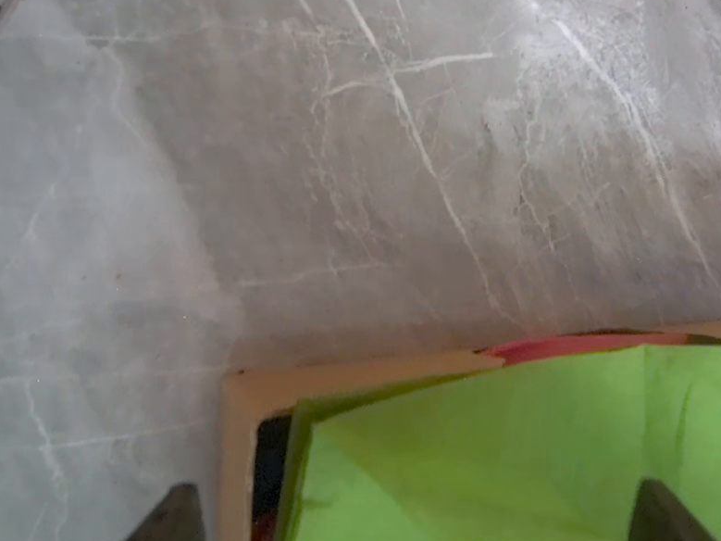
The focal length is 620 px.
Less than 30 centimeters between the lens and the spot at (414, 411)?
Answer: yes
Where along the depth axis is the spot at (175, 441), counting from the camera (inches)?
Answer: 7.1 inches from the camera.
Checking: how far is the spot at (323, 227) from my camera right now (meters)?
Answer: Looks like 0.193 meters.
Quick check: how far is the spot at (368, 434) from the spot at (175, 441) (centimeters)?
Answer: roughly 7.3 centimeters
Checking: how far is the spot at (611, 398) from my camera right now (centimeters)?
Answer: Estimated at 16.1 centimeters.
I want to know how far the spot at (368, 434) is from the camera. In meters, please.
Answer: It's about 0.129 meters away.
